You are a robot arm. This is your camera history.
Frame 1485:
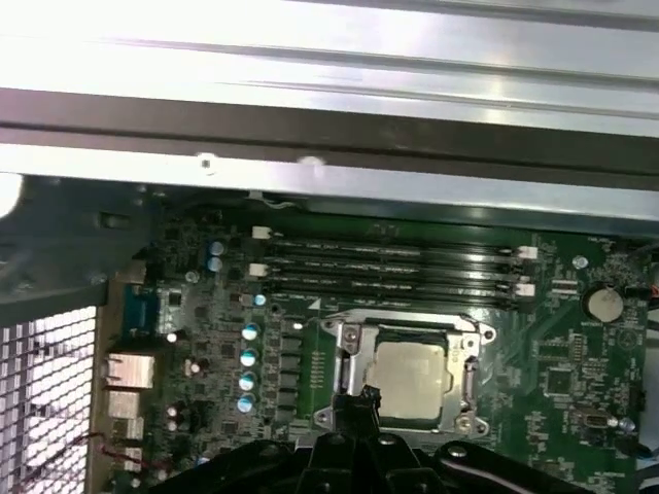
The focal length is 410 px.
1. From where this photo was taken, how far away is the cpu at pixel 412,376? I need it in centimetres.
Roughly 23 centimeters
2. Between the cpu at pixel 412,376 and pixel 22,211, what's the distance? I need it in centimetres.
Roughly 20 centimeters
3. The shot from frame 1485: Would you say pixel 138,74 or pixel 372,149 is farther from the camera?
Pixel 138,74
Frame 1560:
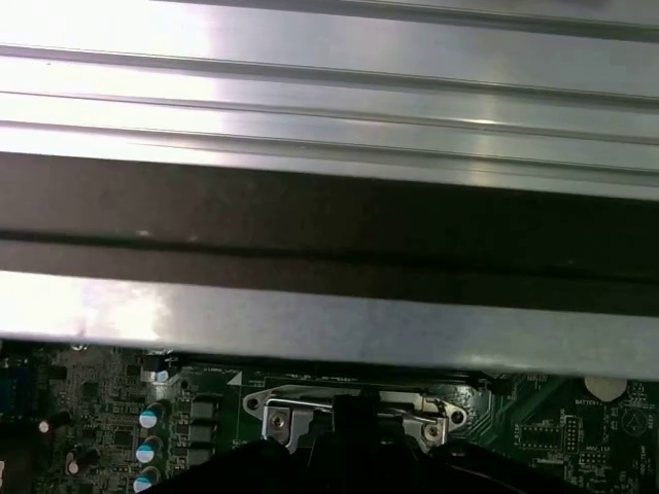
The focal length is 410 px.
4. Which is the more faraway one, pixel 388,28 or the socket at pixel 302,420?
Pixel 388,28
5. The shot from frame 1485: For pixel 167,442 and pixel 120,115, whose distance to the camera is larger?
Pixel 167,442
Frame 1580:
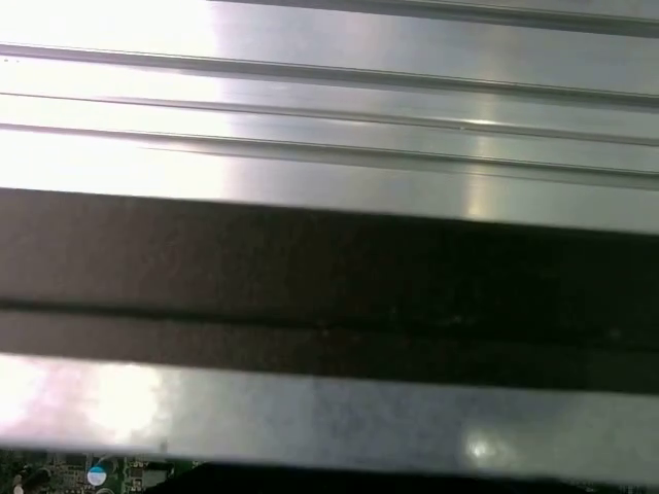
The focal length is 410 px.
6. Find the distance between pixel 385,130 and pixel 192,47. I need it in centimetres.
Roughly 10 centimeters
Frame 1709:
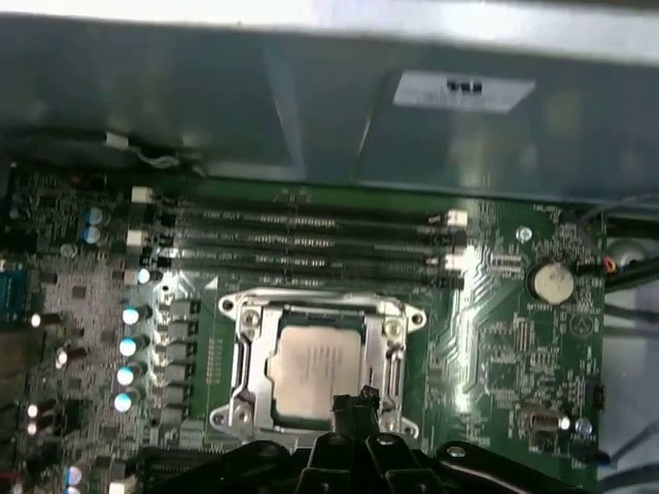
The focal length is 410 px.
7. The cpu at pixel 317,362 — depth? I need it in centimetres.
Roughly 20 centimeters
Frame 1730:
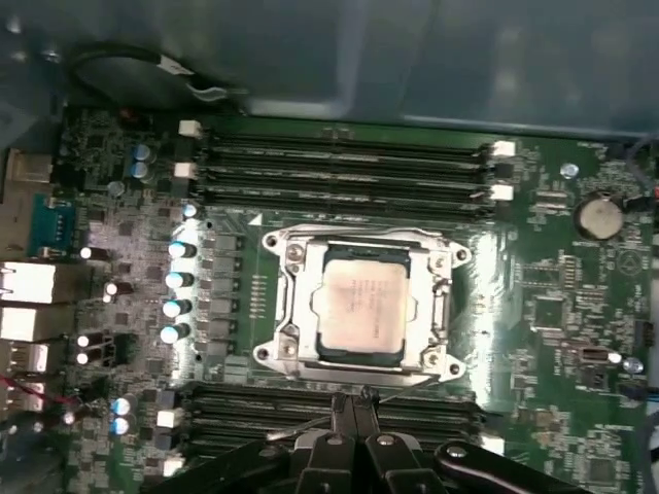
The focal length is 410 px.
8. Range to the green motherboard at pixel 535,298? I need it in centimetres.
Roughly 20 centimeters
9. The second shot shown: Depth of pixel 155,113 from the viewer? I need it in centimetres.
Roughly 21 centimeters
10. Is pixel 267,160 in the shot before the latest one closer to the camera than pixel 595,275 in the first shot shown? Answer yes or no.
Yes
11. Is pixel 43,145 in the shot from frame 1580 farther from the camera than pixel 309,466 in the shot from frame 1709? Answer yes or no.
Yes
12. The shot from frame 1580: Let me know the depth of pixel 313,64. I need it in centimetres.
Roughly 20 centimeters
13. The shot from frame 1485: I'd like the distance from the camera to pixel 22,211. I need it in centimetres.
Roughly 10 centimeters
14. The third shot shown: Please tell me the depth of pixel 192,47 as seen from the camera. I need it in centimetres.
Roughly 20 centimeters
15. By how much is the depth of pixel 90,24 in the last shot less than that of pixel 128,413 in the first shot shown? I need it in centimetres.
7 centimeters
